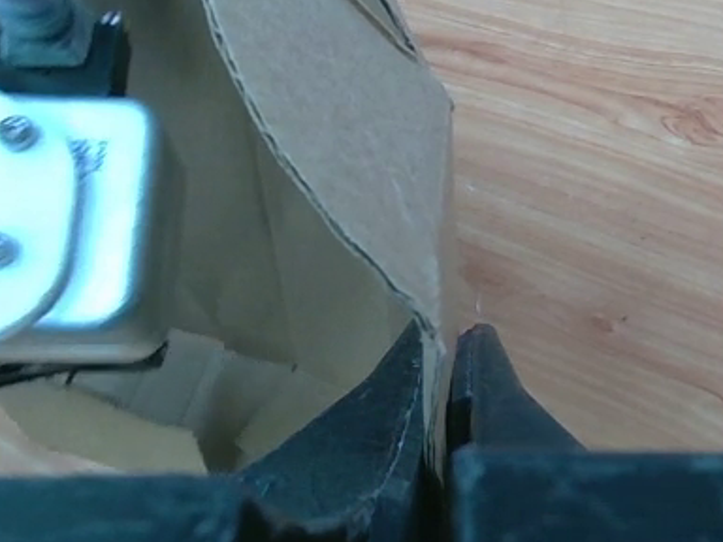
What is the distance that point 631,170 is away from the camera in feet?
1.047

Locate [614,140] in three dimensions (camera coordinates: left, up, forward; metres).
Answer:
(-0.108, 0.055, 0.329)

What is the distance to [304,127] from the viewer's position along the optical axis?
4.37 inches

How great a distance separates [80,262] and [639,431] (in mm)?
204

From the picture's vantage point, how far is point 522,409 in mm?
97

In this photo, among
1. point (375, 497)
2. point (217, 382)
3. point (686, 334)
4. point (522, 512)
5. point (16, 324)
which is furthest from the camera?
point (217, 382)

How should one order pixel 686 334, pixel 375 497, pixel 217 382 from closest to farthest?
pixel 375 497
pixel 686 334
pixel 217 382

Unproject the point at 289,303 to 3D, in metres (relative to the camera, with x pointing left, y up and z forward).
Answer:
(0.023, -0.011, 0.287)

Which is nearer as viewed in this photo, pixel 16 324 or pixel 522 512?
pixel 522 512

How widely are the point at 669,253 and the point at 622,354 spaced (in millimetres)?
46

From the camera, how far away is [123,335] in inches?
5.38

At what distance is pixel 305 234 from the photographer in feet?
0.834

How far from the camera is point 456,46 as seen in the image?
37.6 centimetres

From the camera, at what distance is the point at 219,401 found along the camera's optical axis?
0.315 m

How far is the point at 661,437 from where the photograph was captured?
268 mm

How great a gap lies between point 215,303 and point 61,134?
0.564 ft

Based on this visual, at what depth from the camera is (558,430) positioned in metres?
0.091

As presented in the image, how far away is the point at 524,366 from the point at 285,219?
4.14 inches

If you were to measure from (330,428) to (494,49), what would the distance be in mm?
308

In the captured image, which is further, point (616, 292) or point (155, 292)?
point (616, 292)

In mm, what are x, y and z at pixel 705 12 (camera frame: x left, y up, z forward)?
(-158, 119, 347)

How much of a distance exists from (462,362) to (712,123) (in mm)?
254

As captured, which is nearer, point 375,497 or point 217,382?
point 375,497
